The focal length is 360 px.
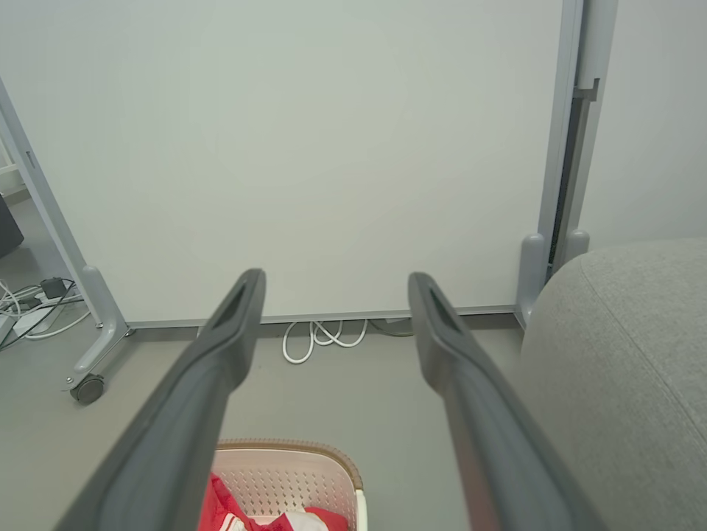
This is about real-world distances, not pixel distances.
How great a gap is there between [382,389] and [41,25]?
896 millimetres

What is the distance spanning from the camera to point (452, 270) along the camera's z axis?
745 mm

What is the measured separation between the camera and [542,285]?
0.748 meters

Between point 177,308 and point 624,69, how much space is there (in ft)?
3.224

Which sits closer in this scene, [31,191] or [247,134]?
[247,134]

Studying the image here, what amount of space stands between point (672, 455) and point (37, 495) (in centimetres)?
88.4

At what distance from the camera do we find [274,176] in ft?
2.196

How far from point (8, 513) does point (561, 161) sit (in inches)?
44.23

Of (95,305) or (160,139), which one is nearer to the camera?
(160,139)

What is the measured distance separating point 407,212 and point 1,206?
2.130 meters

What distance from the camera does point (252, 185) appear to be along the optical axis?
0.679 m

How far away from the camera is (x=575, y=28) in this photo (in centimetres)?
52.7

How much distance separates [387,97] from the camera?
0.591 m

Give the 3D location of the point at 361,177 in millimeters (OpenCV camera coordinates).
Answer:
(13, -161, 659)

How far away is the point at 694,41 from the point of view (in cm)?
51.8

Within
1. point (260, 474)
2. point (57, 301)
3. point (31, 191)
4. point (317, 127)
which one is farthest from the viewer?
point (57, 301)

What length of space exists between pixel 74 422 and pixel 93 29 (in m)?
0.760

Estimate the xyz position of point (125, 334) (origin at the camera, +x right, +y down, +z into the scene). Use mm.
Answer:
(-578, 175, 879)

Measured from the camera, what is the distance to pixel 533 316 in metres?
0.491

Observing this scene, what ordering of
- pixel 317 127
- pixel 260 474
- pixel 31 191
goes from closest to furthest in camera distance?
pixel 260 474 < pixel 317 127 < pixel 31 191

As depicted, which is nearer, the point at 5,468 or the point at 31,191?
the point at 5,468

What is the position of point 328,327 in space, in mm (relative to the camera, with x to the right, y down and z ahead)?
(-66, 155, 905)

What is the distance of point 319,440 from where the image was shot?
632 millimetres
